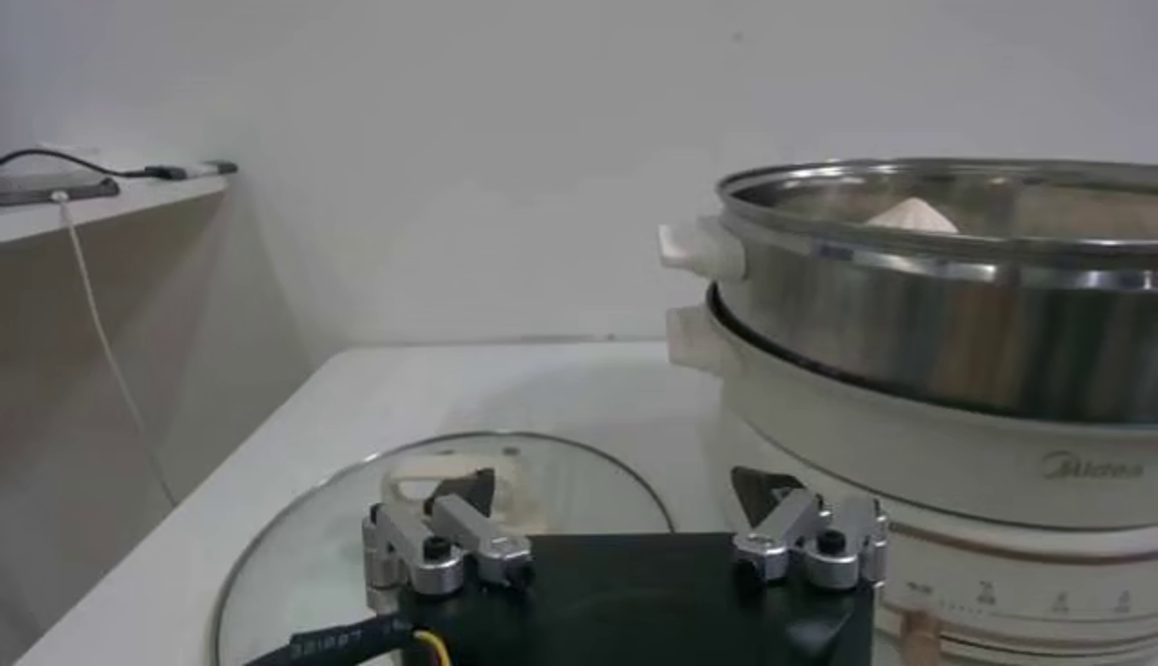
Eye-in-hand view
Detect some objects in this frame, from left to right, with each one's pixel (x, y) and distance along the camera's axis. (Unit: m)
- black electronic device: [105, 187], 0.495 m
- white electric cooker: [1025, 529], 0.263 m
- stainless steel steamer pot: [1043, 304], 0.222 m

